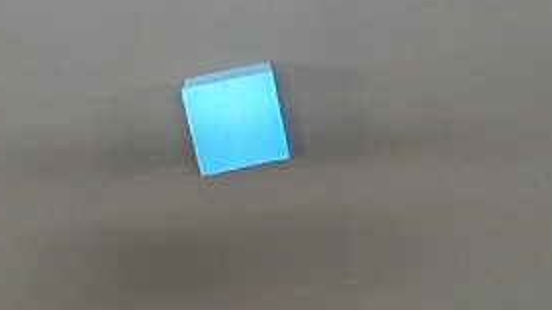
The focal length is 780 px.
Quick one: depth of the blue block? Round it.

21 inches

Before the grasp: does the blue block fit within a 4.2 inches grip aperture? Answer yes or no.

yes

